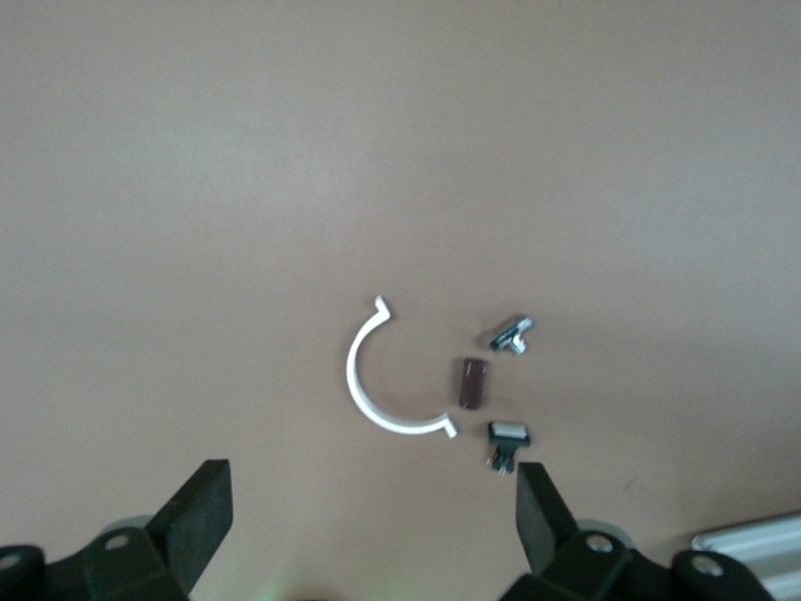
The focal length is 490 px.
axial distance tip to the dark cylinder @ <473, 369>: 43.1 centimetres
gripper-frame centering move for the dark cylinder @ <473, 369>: 9.5 centimetres to the right / 5.5 centimetres down
